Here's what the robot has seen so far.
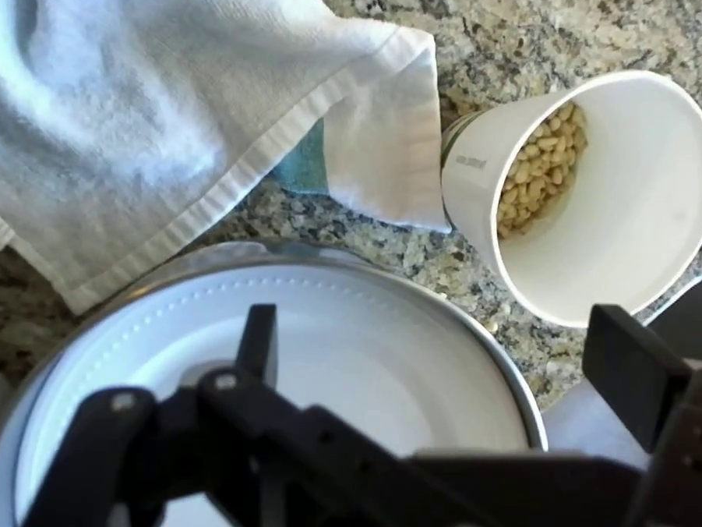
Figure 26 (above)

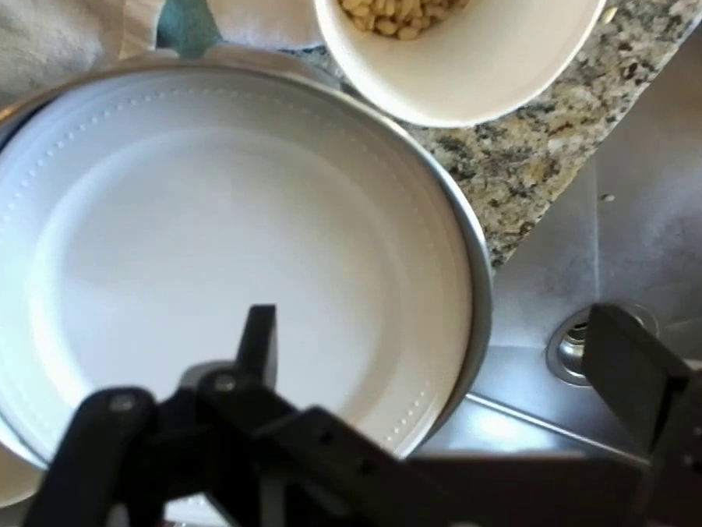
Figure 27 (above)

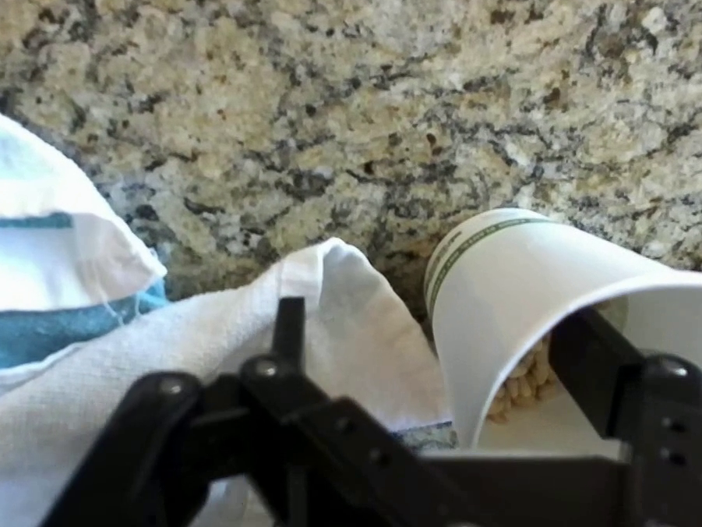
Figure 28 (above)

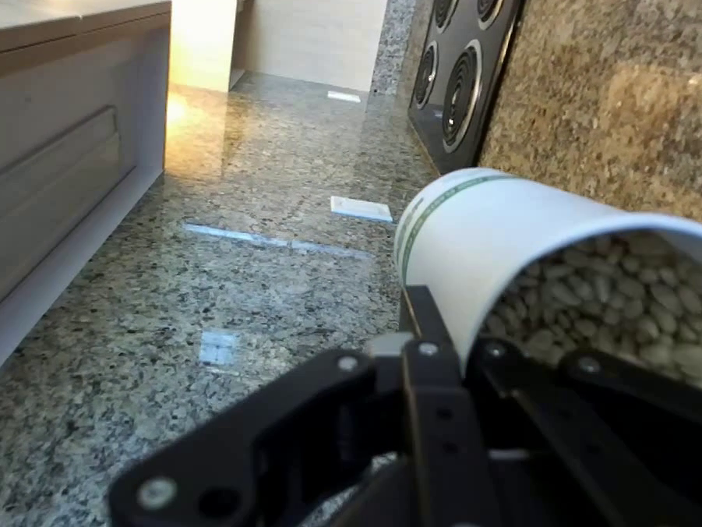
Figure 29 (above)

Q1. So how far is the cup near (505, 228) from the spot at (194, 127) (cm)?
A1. 119.3 cm

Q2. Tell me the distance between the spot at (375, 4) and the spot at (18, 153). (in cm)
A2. 152.4 cm

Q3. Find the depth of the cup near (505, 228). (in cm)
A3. 14.6 cm

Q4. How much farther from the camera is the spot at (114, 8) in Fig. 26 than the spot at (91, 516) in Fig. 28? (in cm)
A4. 14.1 cm

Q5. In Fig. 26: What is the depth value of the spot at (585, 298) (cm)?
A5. 23.5 cm

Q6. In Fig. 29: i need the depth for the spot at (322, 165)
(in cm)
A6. 115.2 cm

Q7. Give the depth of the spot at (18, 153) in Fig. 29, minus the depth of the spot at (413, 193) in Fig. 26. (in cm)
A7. 28.0 cm

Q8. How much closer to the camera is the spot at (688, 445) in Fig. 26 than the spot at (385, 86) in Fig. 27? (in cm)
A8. 9.6 cm

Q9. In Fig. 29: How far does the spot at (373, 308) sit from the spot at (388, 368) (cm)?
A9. 58.2 cm

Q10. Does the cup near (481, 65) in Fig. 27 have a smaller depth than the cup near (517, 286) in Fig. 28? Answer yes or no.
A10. no

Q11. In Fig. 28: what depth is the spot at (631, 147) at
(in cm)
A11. 21.9 cm

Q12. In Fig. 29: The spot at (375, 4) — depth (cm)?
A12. 183.8 cm

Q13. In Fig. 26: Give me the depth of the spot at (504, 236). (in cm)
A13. 29.9 cm

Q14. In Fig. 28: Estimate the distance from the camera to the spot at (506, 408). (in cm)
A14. 21.0 cm

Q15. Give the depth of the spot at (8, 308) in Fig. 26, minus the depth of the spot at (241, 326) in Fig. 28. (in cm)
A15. 8.2 cm

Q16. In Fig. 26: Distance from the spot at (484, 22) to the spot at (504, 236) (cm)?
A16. 10.7 cm

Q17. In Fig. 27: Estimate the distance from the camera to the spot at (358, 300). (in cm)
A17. 21.4 cm

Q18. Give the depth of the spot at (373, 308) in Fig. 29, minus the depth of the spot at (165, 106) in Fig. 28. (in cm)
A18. 51.1 cm

